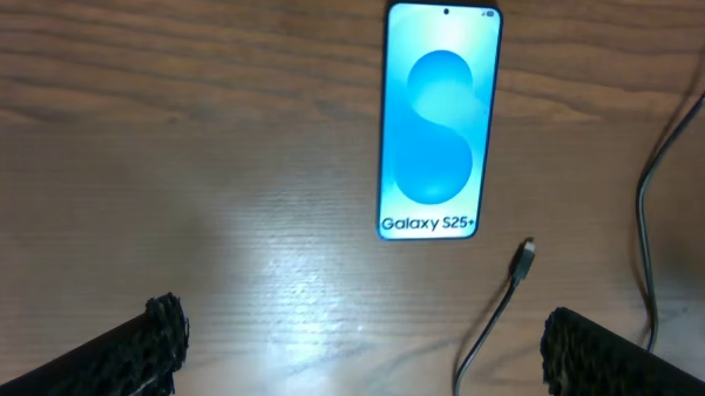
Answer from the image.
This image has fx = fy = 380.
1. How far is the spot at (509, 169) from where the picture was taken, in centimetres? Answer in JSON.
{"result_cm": 27.7}
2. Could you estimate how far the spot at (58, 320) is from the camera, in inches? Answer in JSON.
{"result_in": 10.7}
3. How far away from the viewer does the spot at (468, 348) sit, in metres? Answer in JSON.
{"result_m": 0.323}
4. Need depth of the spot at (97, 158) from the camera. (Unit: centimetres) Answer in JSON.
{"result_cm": 24.3}
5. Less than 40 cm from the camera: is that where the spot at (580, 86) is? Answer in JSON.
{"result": true}
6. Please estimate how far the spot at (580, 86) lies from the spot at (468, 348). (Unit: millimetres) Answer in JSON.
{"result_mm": 226}
